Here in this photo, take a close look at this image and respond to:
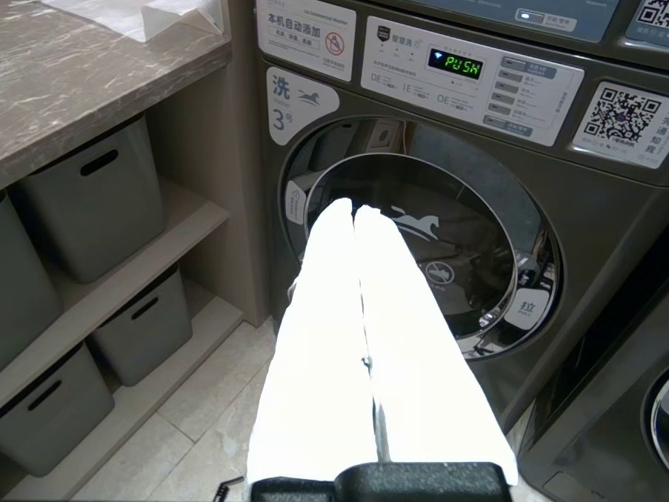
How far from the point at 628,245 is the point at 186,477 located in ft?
3.44

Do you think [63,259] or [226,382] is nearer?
[63,259]

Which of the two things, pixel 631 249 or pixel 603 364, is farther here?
pixel 603 364

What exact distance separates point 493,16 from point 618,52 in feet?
0.46

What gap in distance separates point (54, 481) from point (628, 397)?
1196 mm

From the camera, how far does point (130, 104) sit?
0.70 m

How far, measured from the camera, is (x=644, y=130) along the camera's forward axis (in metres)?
0.58

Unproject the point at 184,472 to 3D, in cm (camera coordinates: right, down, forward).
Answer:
(-36.4, 53.8, 115.5)

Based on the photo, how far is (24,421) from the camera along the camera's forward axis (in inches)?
37.07

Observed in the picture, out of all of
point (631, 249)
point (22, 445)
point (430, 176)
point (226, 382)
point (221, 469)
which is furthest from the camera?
point (226, 382)

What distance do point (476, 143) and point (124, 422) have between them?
1.05 metres

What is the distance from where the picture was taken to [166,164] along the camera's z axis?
1.17 metres

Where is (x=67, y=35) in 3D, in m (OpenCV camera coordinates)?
(-0.461, -0.371, 0.811)

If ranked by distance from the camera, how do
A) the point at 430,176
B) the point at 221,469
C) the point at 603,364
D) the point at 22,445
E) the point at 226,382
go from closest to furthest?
the point at 430,176, the point at 603,364, the point at 22,445, the point at 221,469, the point at 226,382

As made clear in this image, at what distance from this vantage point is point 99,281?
0.97 m

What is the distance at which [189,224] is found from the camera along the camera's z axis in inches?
43.59

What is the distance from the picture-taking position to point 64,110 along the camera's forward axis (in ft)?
2.13

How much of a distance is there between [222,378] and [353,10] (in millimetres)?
999

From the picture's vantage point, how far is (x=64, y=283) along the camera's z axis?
3.105ft

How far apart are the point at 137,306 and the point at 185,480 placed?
0.44 m

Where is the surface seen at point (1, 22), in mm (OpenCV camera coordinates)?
(-597, -410, 837)

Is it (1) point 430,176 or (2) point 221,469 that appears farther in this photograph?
(2) point 221,469

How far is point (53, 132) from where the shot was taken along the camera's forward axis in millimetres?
616
